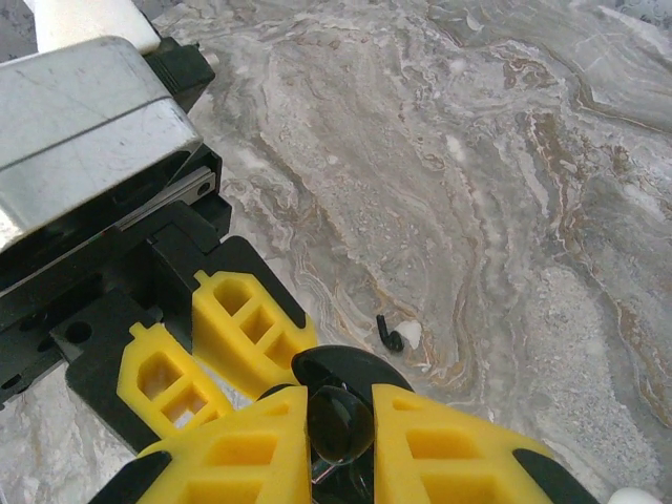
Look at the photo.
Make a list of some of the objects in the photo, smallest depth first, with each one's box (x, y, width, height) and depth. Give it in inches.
- small black hook: [376, 315, 28, 38], 11.6 in
- white fragment: [395, 320, 27, 30], 12.1 in

